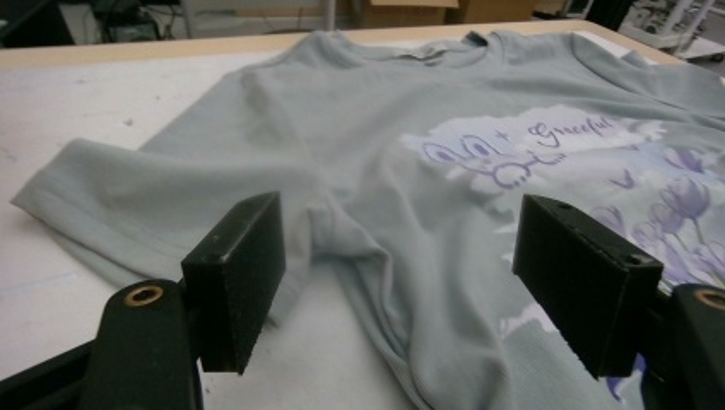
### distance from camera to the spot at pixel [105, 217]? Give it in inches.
About 6.6 in

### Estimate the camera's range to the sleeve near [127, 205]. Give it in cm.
About 16.7 cm

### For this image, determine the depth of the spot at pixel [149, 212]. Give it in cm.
About 16.7 cm

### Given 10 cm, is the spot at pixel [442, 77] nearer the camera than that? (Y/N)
N

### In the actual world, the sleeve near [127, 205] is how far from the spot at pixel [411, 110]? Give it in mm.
About 185 mm

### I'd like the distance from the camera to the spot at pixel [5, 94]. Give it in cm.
About 23.7 cm

